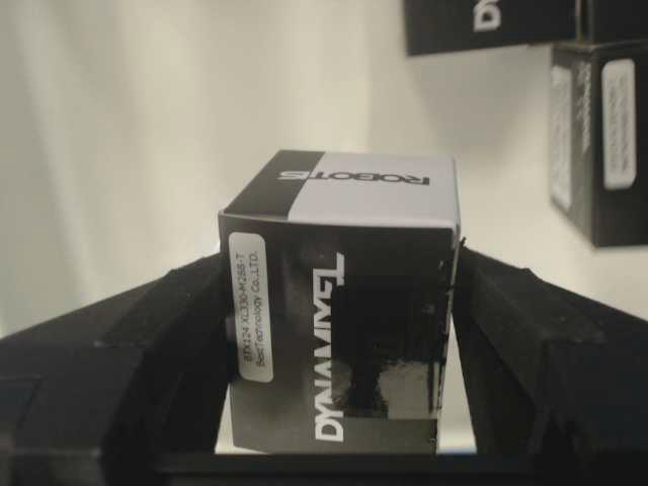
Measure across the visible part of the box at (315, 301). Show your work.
True size ~ 4.3 cm
Edge pixels: (233, 301), (449, 303)
Apparent size = sqrt((449 - 233)**2 + (303 - 301)**2) = 216 px
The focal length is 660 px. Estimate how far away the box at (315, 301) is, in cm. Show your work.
Depth = focal length * true size / apparent size = 660 * 4.3 / 216 = 13.1 cm
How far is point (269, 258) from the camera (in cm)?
12.8
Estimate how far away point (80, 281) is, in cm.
28.7
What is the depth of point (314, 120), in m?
0.255
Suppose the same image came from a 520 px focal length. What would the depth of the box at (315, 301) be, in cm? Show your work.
Depth = focal length * true size / apparent size = 520 * 4.3 / 216 = 10.4 cm
